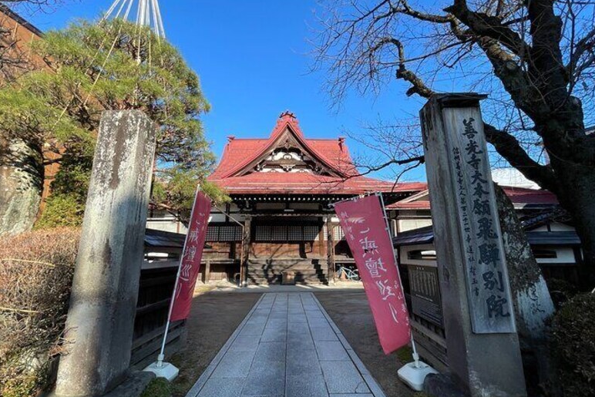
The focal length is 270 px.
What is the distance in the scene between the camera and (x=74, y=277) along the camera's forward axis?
2.83 metres

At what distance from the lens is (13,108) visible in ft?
16.7

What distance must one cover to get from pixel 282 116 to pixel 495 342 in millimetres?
16127

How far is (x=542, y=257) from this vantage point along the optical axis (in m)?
5.69

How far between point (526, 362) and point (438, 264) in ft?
4.12

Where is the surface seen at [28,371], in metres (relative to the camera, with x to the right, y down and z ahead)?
(-2.55, 1.64, 2.56)

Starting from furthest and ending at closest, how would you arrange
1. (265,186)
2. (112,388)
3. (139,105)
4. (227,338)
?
(265,186) → (139,105) → (227,338) → (112,388)

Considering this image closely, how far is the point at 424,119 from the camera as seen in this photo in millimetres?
3606

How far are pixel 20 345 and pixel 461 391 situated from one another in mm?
4217

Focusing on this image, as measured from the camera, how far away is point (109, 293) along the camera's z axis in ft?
9.27

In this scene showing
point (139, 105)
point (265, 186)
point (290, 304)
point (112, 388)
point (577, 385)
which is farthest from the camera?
point (265, 186)

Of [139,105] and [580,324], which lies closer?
[580,324]

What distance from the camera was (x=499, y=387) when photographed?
2580mm

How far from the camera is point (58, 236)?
3636 millimetres

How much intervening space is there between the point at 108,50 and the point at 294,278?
11449 mm

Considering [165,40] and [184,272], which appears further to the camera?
[165,40]

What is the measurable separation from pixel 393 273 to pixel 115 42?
8040mm

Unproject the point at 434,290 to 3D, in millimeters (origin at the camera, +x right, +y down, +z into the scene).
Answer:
(1887, 1265, 3745)

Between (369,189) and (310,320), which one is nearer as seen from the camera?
(310,320)

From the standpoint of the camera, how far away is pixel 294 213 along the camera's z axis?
14.0 meters

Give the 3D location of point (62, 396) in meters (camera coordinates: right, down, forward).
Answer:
(-2.20, 1.86, 2.54)

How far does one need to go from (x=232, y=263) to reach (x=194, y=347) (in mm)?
9638

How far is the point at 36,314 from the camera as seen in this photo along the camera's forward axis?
8.55 ft
